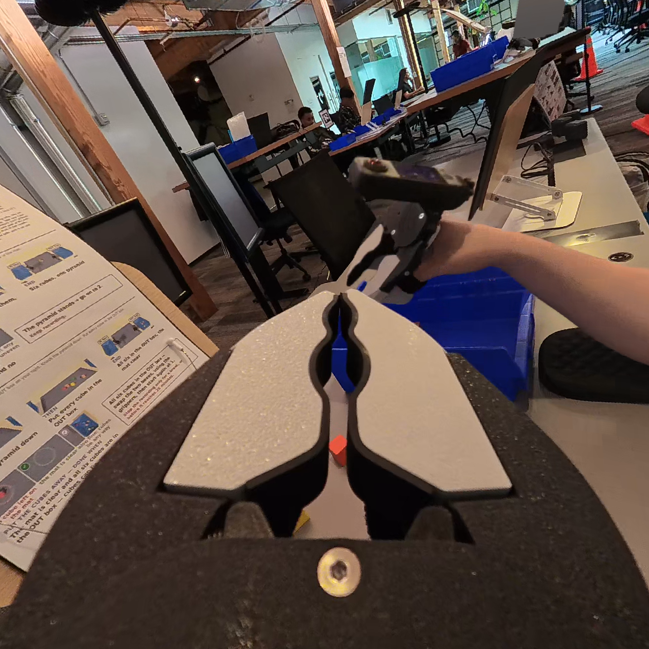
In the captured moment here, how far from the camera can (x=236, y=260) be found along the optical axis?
221.1cm

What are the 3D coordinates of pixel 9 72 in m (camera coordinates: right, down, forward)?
(-2.741, -2.214, 3.302)

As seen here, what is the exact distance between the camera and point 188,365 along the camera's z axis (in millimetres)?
524

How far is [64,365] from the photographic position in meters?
0.433

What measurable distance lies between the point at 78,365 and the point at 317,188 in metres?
1.219

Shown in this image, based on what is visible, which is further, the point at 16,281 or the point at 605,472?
the point at 16,281

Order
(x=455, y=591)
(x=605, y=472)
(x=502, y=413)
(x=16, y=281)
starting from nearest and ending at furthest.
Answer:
(x=455, y=591) < (x=502, y=413) < (x=605, y=472) < (x=16, y=281)

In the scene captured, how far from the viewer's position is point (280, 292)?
303.3cm

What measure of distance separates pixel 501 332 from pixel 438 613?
603mm

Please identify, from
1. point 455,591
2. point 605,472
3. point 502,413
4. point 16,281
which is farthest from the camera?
point 16,281

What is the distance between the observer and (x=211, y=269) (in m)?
4.956

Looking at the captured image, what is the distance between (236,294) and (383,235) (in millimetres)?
3313

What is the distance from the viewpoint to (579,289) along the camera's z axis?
37.5cm

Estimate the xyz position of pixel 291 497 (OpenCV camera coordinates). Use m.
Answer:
(-0.006, 0.033, 0.072)

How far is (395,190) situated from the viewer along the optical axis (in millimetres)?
347

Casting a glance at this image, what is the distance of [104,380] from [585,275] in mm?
559

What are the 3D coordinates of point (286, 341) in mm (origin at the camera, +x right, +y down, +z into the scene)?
(-10, 5, 100)

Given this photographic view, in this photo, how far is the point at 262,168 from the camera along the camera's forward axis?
2.545 m

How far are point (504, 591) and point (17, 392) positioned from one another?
0.490 meters

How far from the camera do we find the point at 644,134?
2.795 metres

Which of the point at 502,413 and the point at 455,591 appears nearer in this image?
the point at 455,591

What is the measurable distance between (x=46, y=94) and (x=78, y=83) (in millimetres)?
2585

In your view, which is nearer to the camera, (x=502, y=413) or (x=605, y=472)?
(x=502, y=413)
